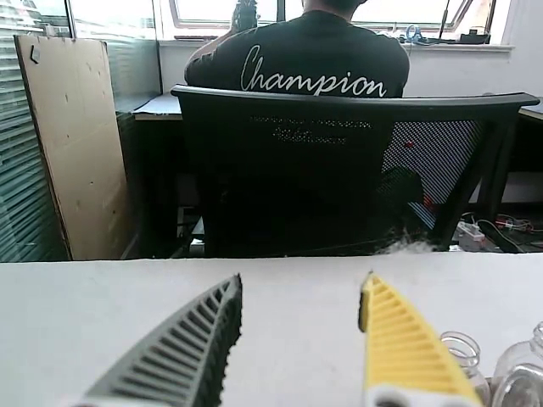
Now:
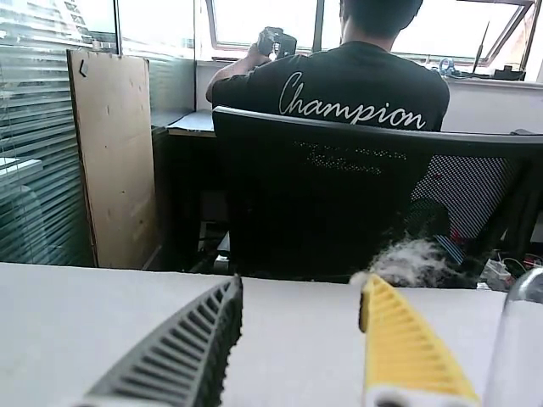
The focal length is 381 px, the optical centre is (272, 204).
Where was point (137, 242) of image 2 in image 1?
[112, 233]
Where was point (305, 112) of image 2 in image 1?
[267, 87]
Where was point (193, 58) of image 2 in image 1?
[155, 38]
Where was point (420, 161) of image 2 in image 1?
[385, 129]
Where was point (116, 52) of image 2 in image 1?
[70, 35]
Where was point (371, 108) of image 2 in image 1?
[333, 79]
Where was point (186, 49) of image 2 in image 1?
[146, 29]
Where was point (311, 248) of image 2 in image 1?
[286, 224]
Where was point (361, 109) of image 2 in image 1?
[323, 80]
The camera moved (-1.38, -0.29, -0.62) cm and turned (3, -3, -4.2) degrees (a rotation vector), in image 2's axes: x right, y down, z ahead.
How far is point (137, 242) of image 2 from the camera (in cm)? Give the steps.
In image 1: (112, 233)
Lens distortion: small
With the camera's turn undone = (112, 233) rotated by (-3, 3, 4.2) degrees = (132, 241)
Parallax in x = 132 - 137 = -5 px, too small to triangulate
Depth by eye: about 123.1 cm
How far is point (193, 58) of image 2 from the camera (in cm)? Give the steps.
In image 1: (155, 38)
Lens distortion: small
With the camera's turn undone = (155, 38) rotated by (-3, 3, 4.2) degrees = (190, 56)
Parallax in x = 190 - 193 = -3 px, too small to triangulate
Depth by eye: about 183.4 cm
